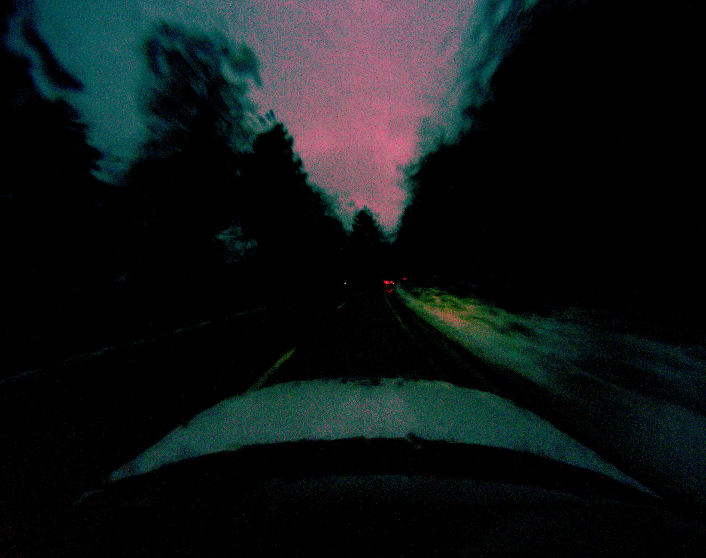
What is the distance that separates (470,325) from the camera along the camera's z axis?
8.12 meters

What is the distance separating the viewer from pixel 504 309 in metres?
7.34

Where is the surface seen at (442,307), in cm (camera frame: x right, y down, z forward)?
(366, 129, 1146)

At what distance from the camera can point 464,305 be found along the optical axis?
9.78 m

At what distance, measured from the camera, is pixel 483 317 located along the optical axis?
25.6ft

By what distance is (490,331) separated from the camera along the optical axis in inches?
276

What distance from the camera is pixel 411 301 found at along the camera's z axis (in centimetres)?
1743

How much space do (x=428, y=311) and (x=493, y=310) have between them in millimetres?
4733

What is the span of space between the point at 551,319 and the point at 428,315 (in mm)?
6190

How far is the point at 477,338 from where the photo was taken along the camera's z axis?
701 cm

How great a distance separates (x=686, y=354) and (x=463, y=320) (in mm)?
5762

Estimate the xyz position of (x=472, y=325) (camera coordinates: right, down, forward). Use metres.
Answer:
(3.48, 1.43, 8.01)

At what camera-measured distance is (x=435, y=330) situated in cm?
739

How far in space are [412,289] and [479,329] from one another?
16624mm

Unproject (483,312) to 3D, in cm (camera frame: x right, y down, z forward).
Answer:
(387, 108, 817)

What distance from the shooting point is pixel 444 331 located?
7.02m
